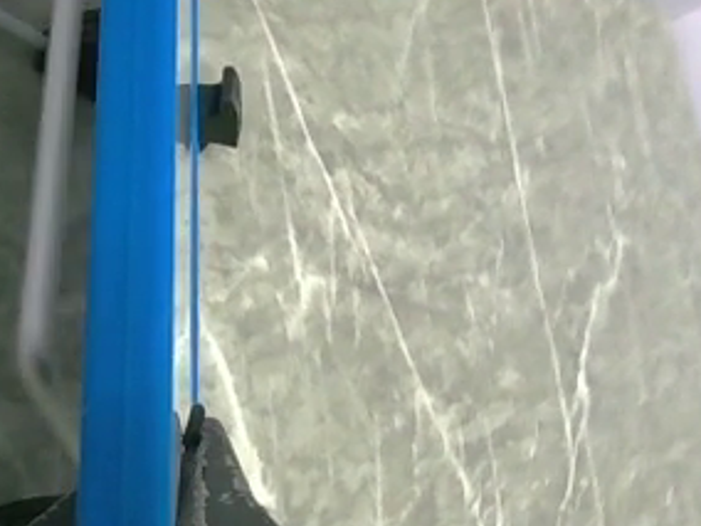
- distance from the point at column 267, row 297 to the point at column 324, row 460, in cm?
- Somewhere around 6.2 cm.
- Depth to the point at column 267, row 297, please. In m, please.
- Looks like 0.350 m.
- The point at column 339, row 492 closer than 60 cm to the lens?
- Yes
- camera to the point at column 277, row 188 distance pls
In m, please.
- It's about 0.374 m away.
